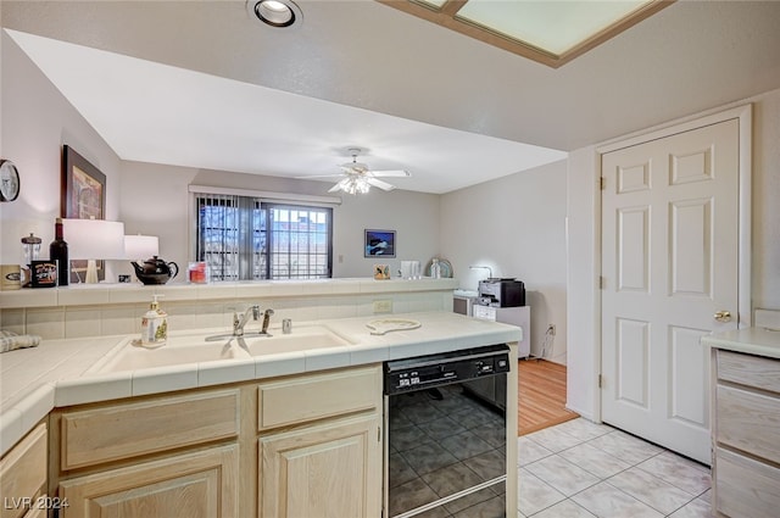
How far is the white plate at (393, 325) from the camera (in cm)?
176.4
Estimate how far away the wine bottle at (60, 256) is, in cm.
158.0
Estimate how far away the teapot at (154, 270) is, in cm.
159.4
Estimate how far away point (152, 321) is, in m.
1.414
